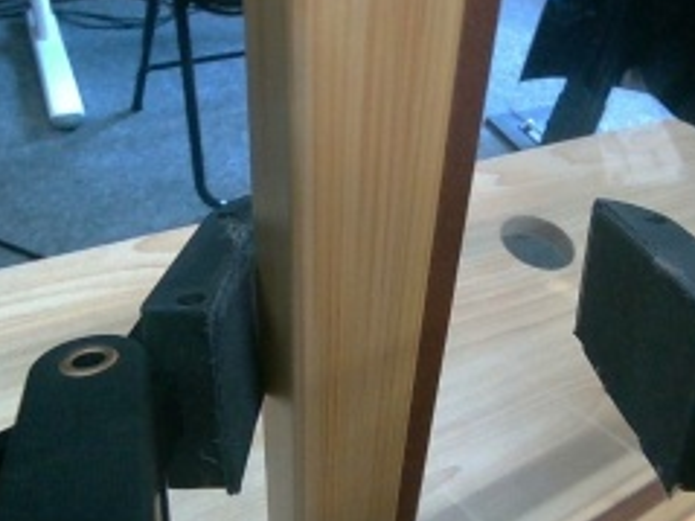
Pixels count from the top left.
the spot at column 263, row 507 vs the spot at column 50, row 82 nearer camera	spot at column 263, row 507
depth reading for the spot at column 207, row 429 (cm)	7.8
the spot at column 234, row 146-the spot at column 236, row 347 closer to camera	spot at column 236, row 347
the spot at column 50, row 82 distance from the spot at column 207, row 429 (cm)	150.7
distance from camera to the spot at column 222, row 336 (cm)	7.6
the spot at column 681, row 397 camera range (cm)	7.7
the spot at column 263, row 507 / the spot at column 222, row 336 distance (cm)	21.3
